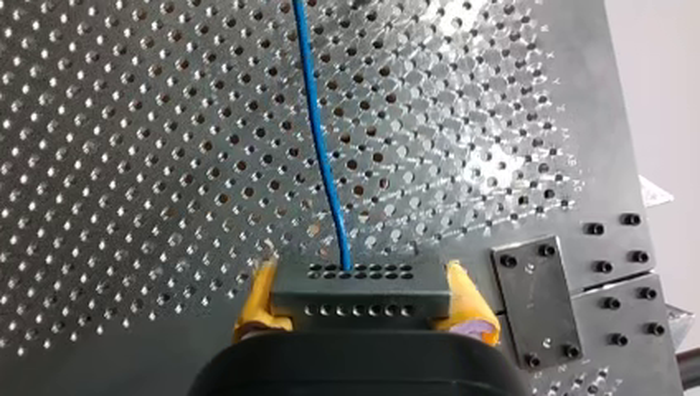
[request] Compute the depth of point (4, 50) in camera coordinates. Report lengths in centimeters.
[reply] 35.0 cm
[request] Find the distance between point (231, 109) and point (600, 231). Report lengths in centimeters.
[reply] 29.3 cm
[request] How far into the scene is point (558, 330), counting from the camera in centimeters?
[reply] 38.5 cm
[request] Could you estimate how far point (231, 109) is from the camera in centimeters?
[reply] 36.3 cm
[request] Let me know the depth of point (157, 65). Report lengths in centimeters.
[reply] 35.8 cm
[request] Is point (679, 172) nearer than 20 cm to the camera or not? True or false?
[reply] False
